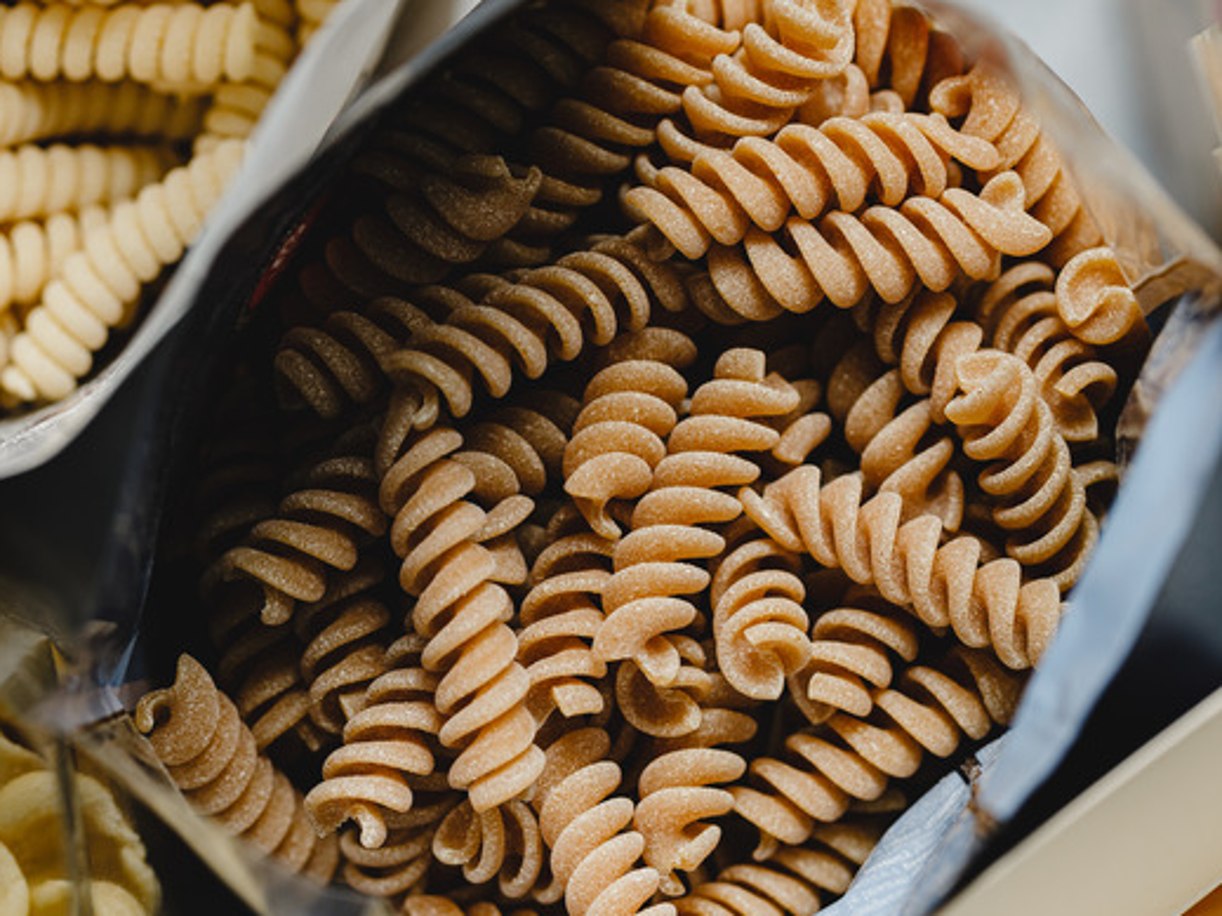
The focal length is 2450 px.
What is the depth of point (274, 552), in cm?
23.5
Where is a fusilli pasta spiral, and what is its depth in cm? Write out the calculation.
Position in the image: (872, 253)
Edge pixels: (693, 295), (1041, 224)
Span in the image = sqrt((1041 - 693)^2 + (295 - 224)^2) = 355 px
True span: about 3.4 cm
Distance = focal length * true span / span in the image = 2450 * 3.4 / 355 = 23.5 cm
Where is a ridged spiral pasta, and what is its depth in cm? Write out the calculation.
Position in the image: (465, 620)
Edge pixels: (422, 436), (507, 799)
Span in the image = sqrt((507 - 422)^2 + (799 - 436)^2) = 373 px
True span: about 3.5 cm
Distance = focal length * true span / span in the image = 2450 * 3.5 / 373 = 23.0 cm
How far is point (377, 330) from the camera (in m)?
0.235
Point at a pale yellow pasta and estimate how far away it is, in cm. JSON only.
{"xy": [97, 43], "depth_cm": 25.0}
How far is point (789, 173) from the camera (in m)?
0.232
